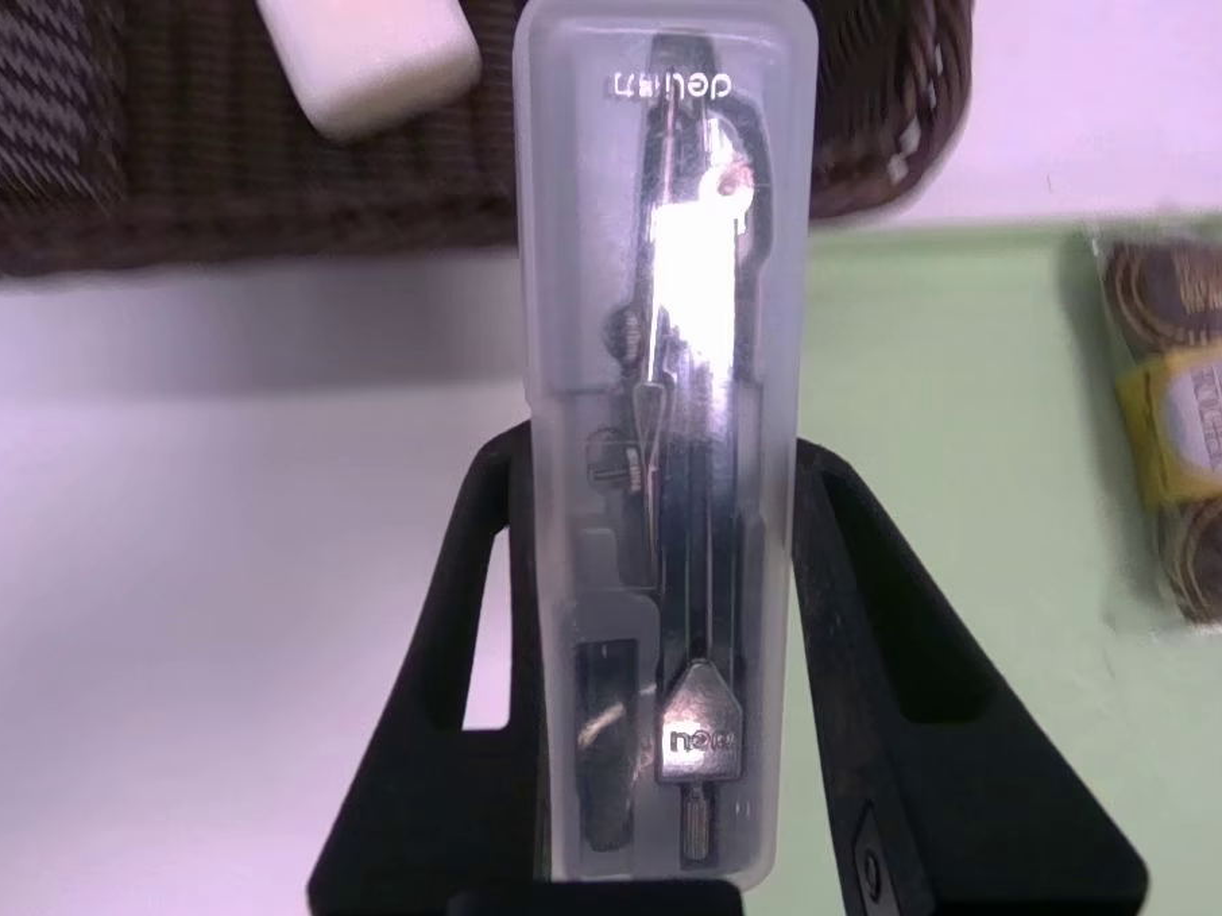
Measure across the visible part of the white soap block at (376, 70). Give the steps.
True span: about 6.3 cm
Endpoints: (283, 70), (480, 70)
Apparent span = 480 - 283 = 197 px
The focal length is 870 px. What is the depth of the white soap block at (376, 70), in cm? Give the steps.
Distance = focal length * true span / apparent span = 870 * 6.3 / 197 = 27.8 cm
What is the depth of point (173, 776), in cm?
29.7
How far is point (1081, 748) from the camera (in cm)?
26.8
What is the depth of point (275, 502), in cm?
30.6
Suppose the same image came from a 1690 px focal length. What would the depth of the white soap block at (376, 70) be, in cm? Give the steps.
Distance = focal length * true span / apparent span = 1690 * 6.3 / 197 = 54.0 cm
